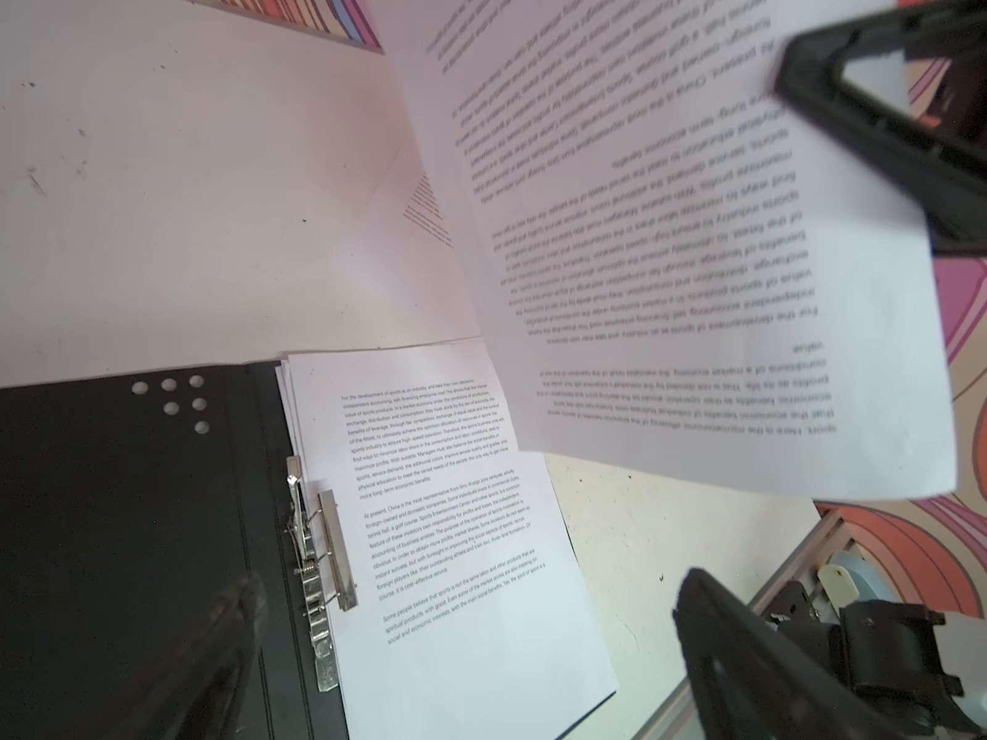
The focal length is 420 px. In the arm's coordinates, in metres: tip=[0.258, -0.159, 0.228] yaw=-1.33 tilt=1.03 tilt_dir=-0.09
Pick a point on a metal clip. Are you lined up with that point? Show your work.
Metal clip: pixel (320, 562)
Going straight down, the gripper lands at: (296, 600)
Gap right in the picture ≈ 0.011 m
Gap up in the picture ≈ 0.020 m
Picture right, in the arm's axes = (cos(yaw), sin(yaw)) = (cos(-1.33), sin(-1.33)) = (0.238, -0.971)
Picture up, in the arm's axes = (-sin(yaw), cos(yaw)) = (0.971, 0.238)
Move = gap right × picture right + gap up × picture up = 0.011 × (0.238, -0.971) + 0.020 × (0.971, 0.238) = (0.022, -0.006) m
New position = tip + move = (0.258, -0.159) + (0.022, -0.006) = (0.280, -0.165) m
Length of the move = √(0.022² + (-0.006)²) = 0.023 m
Lined up (within 0.02 m)? 0.023 ≥ 0.02, so no
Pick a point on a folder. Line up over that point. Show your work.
Folder: pixel (64, 513)
Going straight down, the gripper lands at: (296, 600)
Gap right in the picture ≈ -0.126 m
Gap up in the picture ≈ 0.039 m
Picture right, in the arm's axes = (cos(yaw), sin(yaw)) = (cos(-1.33), sin(-1.33)) = (0.238, -0.971)
Picture up, in the arm's axes = (-sin(yaw), cos(yaw)) = (0.971, 0.238)
Move = gap right × picture right + gap up × picture up = -0.126 × (0.238, -0.971) + 0.039 × (0.971, 0.238) = (0.008, 0.132) m
New position = tip + move = (0.258, -0.159) + (0.008, 0.132) = (0.266, -0.027) m
Length of the move = √(0.008² + 0.132²) = 0.132 m
Lined up before the move (within 0.02 m)? 0.132 ≥ 0.02, so no
